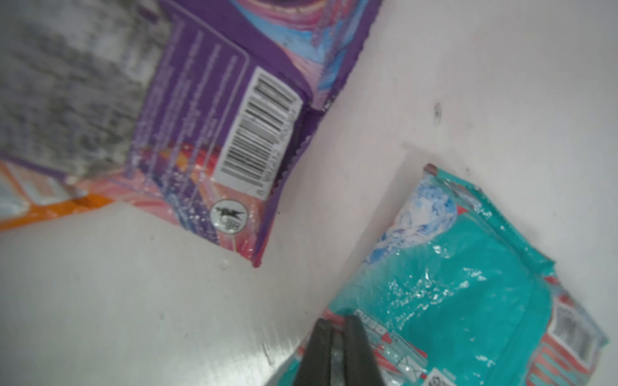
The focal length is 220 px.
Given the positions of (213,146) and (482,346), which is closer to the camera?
(213,146)

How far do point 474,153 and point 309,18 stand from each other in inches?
3.87

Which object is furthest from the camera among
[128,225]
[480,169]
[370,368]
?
[480,169]

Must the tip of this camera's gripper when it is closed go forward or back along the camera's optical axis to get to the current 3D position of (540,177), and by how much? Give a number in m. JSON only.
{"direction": "forward", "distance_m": 0.023}

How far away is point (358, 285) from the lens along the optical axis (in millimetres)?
98

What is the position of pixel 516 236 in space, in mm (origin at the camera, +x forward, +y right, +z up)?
(106, 95, -17)

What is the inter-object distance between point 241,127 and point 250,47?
0.072ft

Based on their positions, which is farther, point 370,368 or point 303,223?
point 303,223

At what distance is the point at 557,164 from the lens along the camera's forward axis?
0.390 feet

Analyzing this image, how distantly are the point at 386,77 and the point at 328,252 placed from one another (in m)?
0.083

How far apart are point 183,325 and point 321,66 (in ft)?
0.379

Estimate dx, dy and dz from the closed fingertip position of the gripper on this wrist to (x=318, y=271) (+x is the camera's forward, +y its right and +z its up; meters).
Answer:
(0.010, -0.007, 0.019)

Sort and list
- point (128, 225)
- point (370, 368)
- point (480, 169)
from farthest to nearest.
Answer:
point (480, 169)
point (128, 225)
point (370, 368)

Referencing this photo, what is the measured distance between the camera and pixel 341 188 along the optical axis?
0.104 metres

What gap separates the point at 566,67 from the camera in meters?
0.117

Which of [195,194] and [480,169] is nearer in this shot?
[195,194]

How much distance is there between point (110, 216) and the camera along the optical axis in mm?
86

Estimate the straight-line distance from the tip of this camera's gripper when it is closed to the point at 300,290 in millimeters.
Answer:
21

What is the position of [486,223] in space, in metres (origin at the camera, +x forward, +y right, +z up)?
(0.100, 0.076, -0.010)

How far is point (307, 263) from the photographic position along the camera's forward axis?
10.4cm

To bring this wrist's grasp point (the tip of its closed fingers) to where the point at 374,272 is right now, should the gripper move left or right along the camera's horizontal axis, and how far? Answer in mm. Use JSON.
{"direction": "right", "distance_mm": 19}

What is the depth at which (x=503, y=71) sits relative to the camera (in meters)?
0.112

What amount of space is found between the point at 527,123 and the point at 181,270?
18.5 centimetres

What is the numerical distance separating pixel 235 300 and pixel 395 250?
0.076 m

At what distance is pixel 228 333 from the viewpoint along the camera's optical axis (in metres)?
0.099

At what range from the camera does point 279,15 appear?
0.067 metres

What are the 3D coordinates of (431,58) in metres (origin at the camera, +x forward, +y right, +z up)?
(0.105, 0.054, 0.065)
